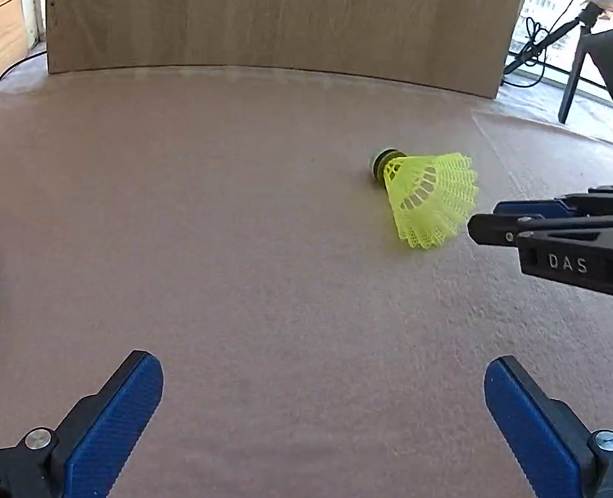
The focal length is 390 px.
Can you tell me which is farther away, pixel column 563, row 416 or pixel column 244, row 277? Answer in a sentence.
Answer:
I'd go with pixel column 244, row 277.
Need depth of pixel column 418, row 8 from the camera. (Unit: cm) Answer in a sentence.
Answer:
It's about 36.1 cm away.
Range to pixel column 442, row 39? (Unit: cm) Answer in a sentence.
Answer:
It's roughly 38.5 cm from the lens.
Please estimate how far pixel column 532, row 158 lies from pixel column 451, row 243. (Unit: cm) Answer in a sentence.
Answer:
It's about 19.0 cm.
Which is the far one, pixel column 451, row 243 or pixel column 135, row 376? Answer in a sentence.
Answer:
The more distant is pixel column 451, row 243.
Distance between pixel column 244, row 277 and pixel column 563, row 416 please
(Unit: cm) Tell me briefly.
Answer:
Approximately 16.7 cm.
